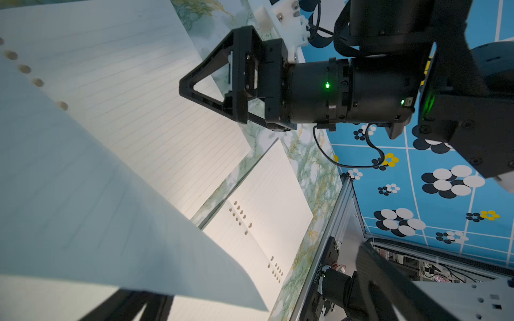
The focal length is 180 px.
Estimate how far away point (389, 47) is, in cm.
13.0
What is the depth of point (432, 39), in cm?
11.7
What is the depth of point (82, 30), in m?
0.155
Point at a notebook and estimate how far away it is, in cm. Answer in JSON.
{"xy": [108, 55], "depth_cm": 16.6}
